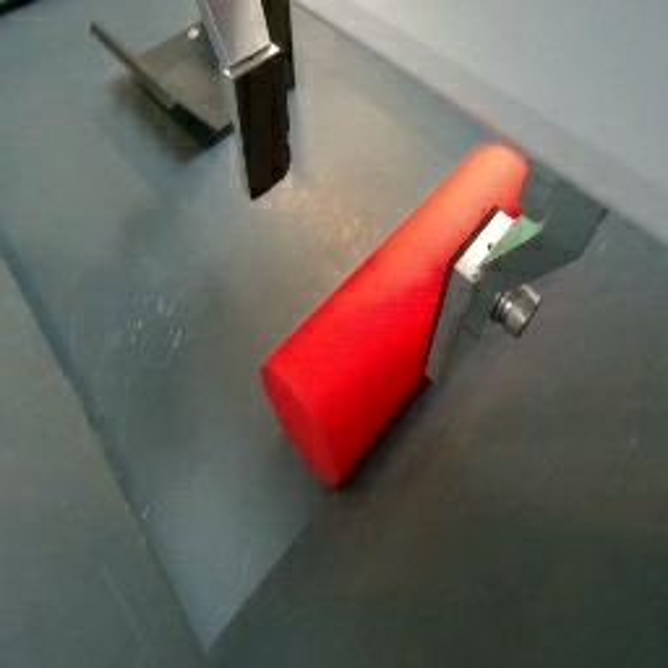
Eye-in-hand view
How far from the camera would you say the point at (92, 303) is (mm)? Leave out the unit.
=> 237
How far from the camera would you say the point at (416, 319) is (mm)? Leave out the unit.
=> 169
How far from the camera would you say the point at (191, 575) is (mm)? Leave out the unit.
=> 170
